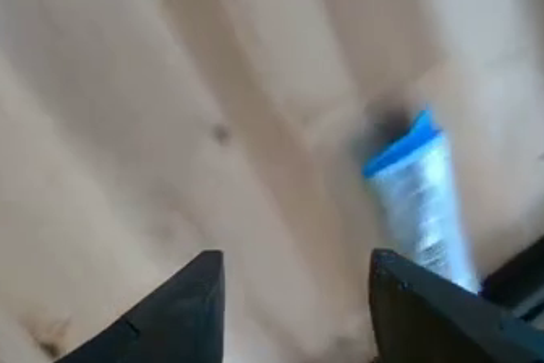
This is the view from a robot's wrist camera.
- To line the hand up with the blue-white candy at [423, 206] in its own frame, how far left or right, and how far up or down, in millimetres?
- The sideways and vertical offset from the gripper's axis to the blue-white candy at [423, 206] is 51 millimetres to the right and 21 millimetres down.
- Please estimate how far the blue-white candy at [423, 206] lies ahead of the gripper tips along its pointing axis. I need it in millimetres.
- Roughly 82 millimetres ahead of the tips.
